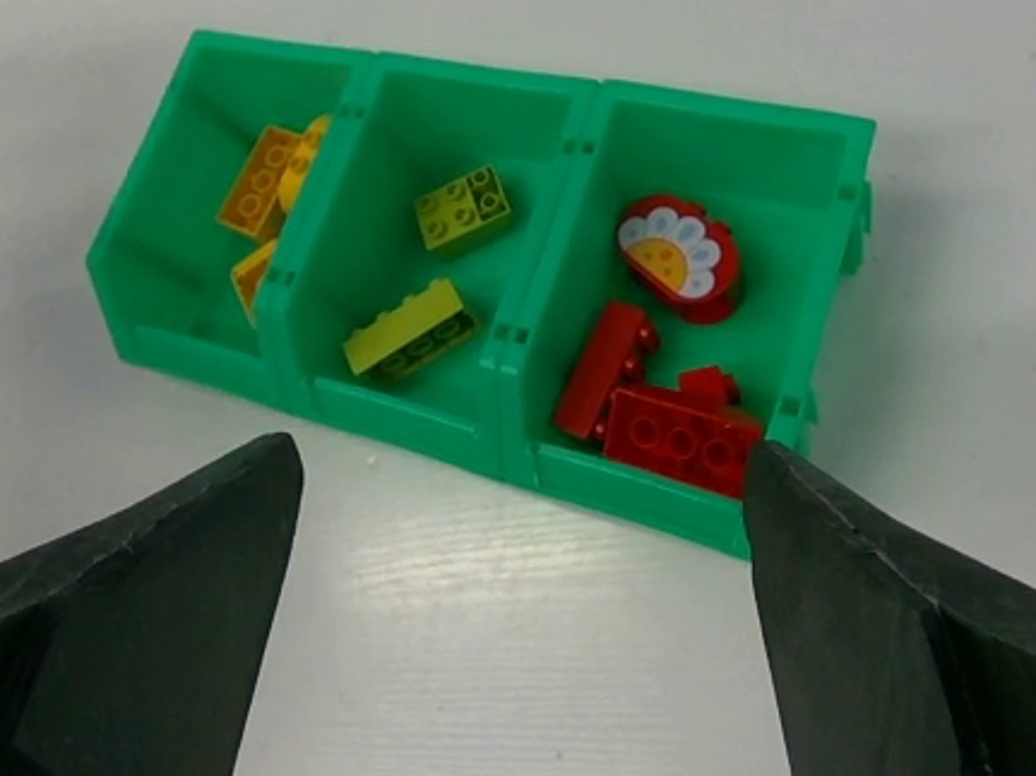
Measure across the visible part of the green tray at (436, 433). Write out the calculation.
Real size ≈ 18.0 cm
Edges: (416, 450), (536, 72)
Size in the image = sqrt((536 - 416)^2 + (450 - 72)^2) = 397 px
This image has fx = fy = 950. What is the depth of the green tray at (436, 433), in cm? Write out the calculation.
Depth = focal length * real size / size in the image = 950 * 18.0 / 397 = 43.1 cm
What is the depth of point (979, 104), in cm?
44.4
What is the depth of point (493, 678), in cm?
42.8
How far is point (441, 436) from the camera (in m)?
0.43
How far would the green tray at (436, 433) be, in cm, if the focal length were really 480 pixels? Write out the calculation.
Depth = focal length * real size / size in the image = 480 * 18.0 / 397 = 21.8 cm
